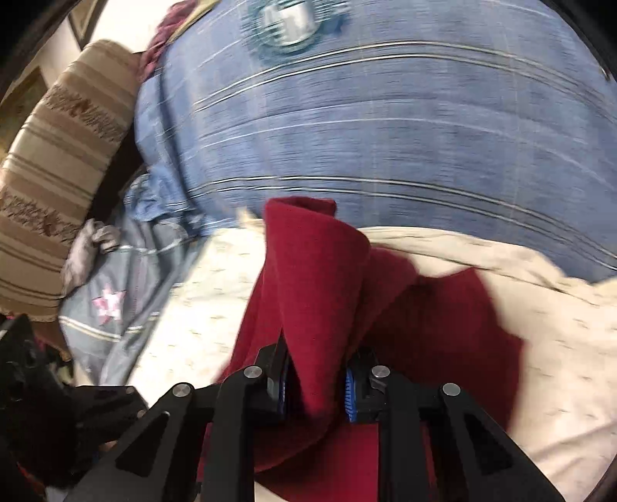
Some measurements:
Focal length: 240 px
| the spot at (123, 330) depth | 0.354 m |
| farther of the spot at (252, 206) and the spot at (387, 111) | the spot at (252, 206) |
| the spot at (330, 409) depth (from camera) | 0.080 m |
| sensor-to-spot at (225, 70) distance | 0.236 m |
